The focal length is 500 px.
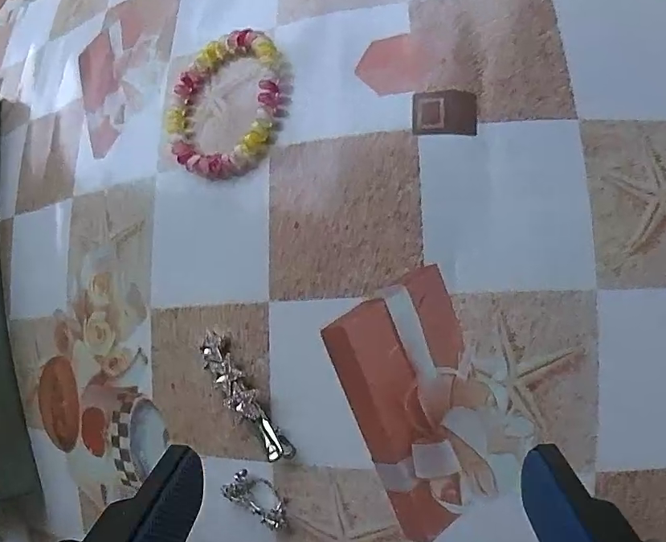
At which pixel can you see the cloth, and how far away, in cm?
(500, 193), 17.8 cm

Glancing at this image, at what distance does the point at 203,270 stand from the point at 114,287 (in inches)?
2.25

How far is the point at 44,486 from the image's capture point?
0.244 metres

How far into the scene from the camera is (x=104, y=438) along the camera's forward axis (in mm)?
228

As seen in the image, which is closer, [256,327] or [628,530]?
[628,530]

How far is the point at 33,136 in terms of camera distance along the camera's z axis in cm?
28.2

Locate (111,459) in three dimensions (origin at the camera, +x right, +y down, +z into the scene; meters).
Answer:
(-0.117, 0.095, 0.226)

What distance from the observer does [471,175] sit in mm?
183

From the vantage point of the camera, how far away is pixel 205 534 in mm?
201

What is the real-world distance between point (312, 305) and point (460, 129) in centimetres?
9.2

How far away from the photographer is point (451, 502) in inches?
6.61

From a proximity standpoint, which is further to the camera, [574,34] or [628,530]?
[574,34]

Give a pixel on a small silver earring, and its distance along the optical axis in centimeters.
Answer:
(257, 498), 19.5 centimeters

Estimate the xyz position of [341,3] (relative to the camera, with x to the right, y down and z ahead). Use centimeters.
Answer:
(0.2, -12.9, 21.3)

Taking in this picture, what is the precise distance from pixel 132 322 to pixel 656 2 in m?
0.290

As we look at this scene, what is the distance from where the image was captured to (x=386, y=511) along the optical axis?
0.577ft

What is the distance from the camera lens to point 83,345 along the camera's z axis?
0.787ft

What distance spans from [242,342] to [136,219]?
0.289 ft

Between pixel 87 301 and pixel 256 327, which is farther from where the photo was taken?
pixel 87 301
